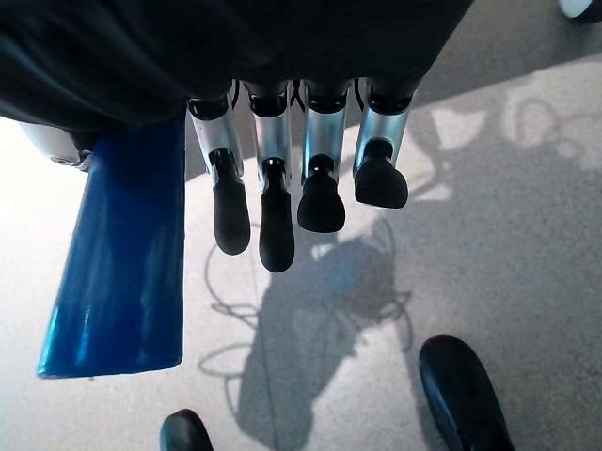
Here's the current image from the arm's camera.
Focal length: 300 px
Taking point (241, 201) as the reference, point (349, 306) is farther away by 34 cm.
Taking point (376, 34) as the reference, point (441, 274) is farther away by 40 cm.
Taking point (234, 196) as the reference, point (351, 343) is farther away by 33 cm.
Point (322, 191) and point (241, 201) sit about 4 cm from each other.
